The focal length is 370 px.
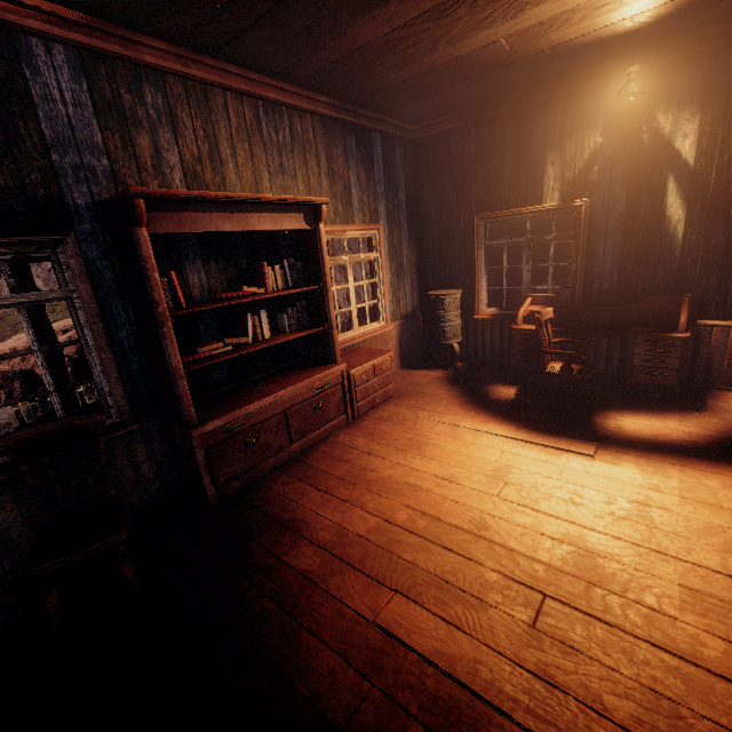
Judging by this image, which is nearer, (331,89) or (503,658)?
(503,658)

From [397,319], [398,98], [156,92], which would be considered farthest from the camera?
[397,319]

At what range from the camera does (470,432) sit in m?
4.20

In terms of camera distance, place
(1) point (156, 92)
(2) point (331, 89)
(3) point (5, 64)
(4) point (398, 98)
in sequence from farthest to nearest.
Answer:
(4) point (398, 98) > (2) point (331, 89) > (1) point (156, 92) > (3) point (5, 64)

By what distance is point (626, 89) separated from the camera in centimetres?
437

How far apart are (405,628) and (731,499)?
2750 mm

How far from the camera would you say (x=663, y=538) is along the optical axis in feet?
8.38

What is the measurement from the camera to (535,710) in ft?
5.56

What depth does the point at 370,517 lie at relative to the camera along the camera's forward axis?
3037 millimetres

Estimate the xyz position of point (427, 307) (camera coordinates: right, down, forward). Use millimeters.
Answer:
(1158, -1115, 6926)

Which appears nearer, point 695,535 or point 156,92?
point 695,535

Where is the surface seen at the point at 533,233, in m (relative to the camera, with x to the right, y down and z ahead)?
(6.60, -5.20, 14.41)

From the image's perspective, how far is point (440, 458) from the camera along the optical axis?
3771 mm

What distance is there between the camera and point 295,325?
4.36 m

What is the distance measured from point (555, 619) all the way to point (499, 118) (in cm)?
600

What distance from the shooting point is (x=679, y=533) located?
258cm

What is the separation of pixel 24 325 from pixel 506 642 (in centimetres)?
383

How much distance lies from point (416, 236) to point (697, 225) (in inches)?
151

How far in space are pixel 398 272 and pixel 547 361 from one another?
286 centimetres

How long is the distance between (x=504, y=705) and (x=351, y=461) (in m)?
2.37

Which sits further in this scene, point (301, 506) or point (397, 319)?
point (397, 319)

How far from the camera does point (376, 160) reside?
554 centimetres

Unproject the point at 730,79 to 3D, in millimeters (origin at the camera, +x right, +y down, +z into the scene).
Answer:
(3841, -3021, 3859)
